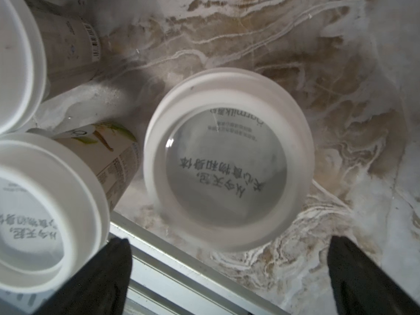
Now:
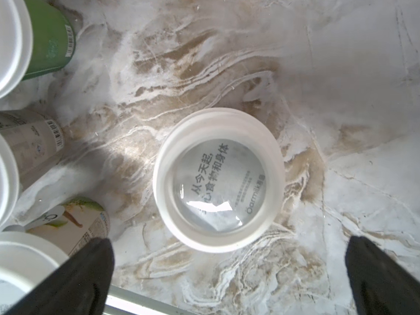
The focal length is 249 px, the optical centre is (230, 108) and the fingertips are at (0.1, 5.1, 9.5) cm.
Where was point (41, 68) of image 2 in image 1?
out of view
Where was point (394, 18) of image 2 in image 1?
out of view
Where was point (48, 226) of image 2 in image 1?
[76, 140]
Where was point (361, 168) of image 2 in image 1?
out of view
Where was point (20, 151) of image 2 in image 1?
[51, 42]
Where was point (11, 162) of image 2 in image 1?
[40, 49]
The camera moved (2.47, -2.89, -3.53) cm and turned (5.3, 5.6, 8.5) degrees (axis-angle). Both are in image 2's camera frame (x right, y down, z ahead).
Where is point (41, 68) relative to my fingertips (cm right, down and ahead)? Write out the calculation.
In image 1: out of view, so can't triangulate
Depth ≈ 15.7 cm
Right of the camera = (x - centre x) × depth / focal length = (41 - 230) × 15.7 / 249 = -11.9 cm
Down from the camera = (y - centre y) × depth / focal length = (68 - 108) × 15.7 / 249 = -2.5 cm
From the fingertips = (right, down, depth) - fingertips = (-11.9, -2.5, 15.7) - (0.1, 5.1, 9.5) = (-12.0, -7.6, 6.2) cm
Between the fingers? no
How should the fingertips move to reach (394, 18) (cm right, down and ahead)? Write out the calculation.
In image 1: out of view, so can't triangulate
Depth ≈ 19.4 cm
Right of the camera ≈ 12.8 cm
Down from the camera ≈ -6.6 cm
From the fingertips = (right, down, depth) - fingertips = (12.8, -6.6, 19.4) - (0.1, 5.1, 9.5) = (12.7, -11.7, 9.9) cm
Between the fingers? no
